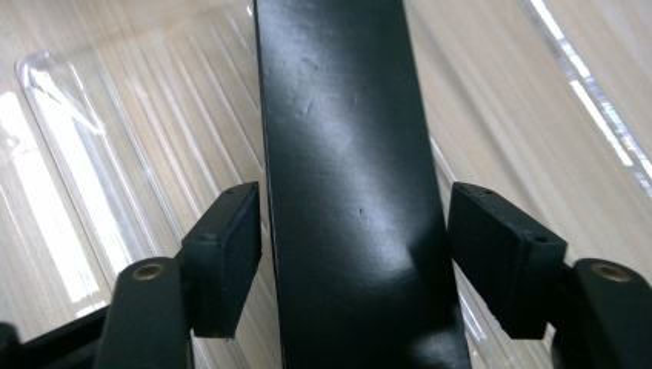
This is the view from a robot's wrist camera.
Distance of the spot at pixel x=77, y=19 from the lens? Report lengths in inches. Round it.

I'd estimate 6 in.

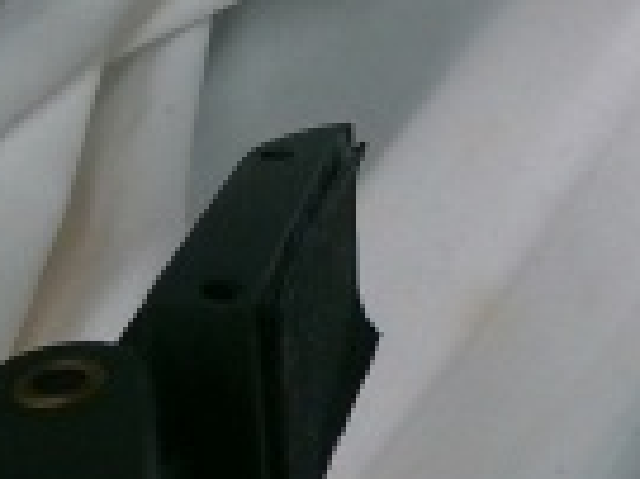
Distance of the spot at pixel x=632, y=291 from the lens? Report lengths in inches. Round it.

I'd estimate 7 in.

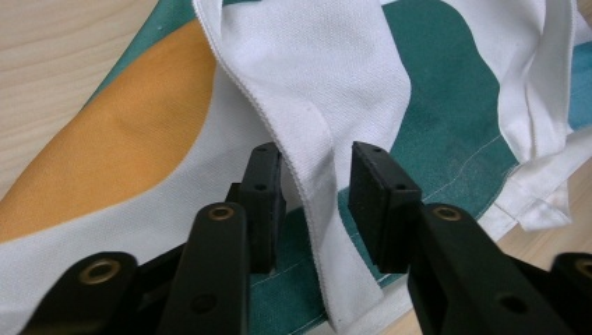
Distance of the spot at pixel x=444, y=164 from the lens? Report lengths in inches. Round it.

I'd estimate 7 in.

